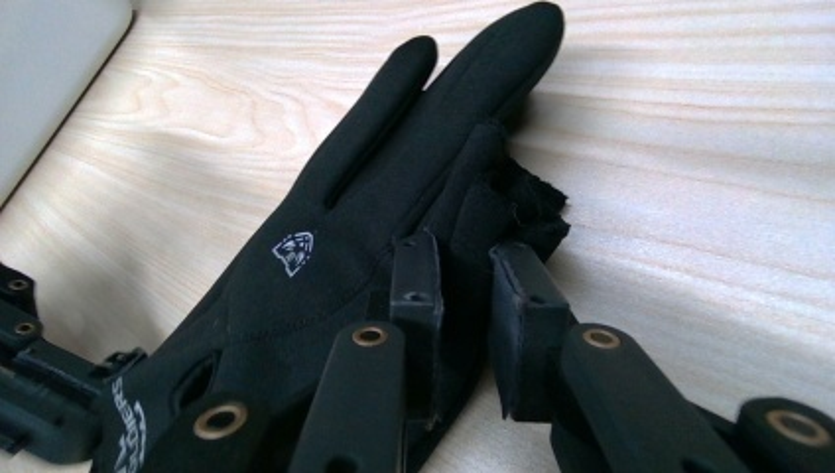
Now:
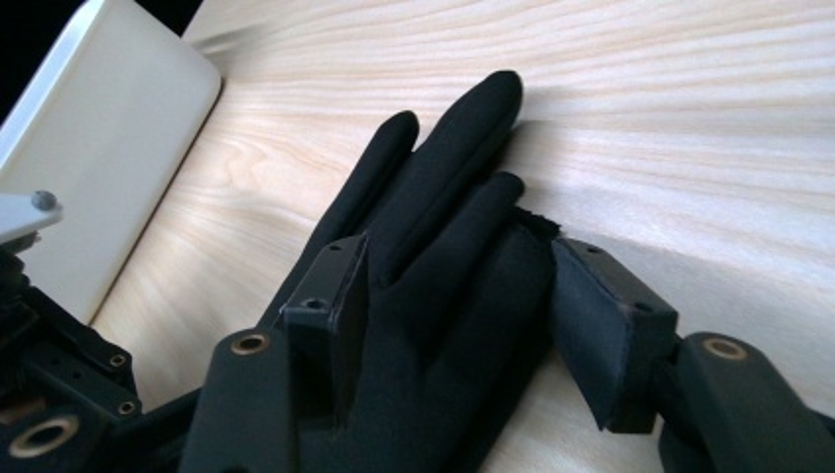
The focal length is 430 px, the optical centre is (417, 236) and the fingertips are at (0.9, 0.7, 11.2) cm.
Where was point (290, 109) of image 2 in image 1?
[205, 41]
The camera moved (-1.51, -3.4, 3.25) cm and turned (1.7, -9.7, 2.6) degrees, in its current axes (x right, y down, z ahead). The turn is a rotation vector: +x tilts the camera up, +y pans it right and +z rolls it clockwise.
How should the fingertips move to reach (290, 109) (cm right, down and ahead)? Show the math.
Same point in image 1: (205, 41)
Lens distortion: small
Corrected for the turn = (205, 41) rotated by (-1.7, 9.7, -2.6) degrees = (284, 76)
Shift in y = 76 - 109 = -33 px
Pixels from centre = 76 - 236 = -160 px
Depth = (focal length · move down - pixels from centre · move ahead) / shift = (430 · (-3.4) - (-160) · 3.25) / (-33) = (-1462 - (-520)) / (-33) = -942 / (-33) = 28.5 cm
Right of the camera = (x - centre x) · depth / focal length = (290 - 417) · 28.5 / 430 = -8.4 cm
Down from the camera = (y - centre y) · depth / focal length = (109 - 236) · 28.5 / 430 = -8.4 cm
From the fingertips = (right, down, depth) - fingertips = (-8.4, -8.4, 28.5) - (0.9, 0.7, 11.2) = (-9.3, -9.1, 17.3) cm
Would closing now pinch that exact spot? no
